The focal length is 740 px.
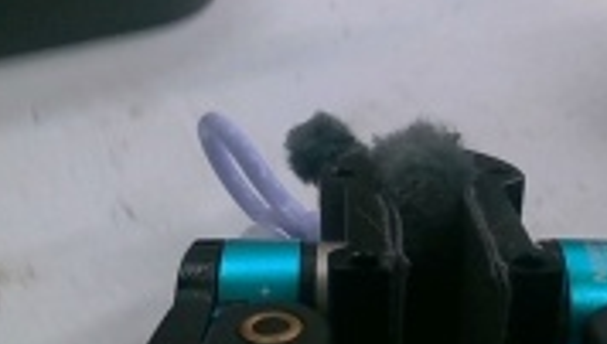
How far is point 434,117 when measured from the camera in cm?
29.3

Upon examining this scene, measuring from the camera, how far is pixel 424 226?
0.337ft

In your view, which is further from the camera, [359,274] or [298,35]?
[298,35]

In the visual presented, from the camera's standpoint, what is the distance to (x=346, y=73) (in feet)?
0.956

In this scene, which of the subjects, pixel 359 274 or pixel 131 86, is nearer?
pixel 359 274

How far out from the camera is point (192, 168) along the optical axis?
0.221 meters

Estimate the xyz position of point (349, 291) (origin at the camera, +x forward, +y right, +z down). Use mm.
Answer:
(86, 5, 14)

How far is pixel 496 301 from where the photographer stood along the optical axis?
0.084 metres

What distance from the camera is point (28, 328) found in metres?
0.165

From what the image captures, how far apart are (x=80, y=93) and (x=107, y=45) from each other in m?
0.027

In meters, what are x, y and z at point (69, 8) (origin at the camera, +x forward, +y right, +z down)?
(0.225, -0.069, -0.048)

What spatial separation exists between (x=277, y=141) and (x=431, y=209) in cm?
14.3

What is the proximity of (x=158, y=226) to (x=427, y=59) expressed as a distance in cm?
17.1

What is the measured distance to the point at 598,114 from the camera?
1.167 feet

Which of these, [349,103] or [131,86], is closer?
[131,86]

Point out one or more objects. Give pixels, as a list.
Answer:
- grey plush toy (427, 165)

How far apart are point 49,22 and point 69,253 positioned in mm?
77

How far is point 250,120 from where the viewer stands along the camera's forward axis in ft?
0.811
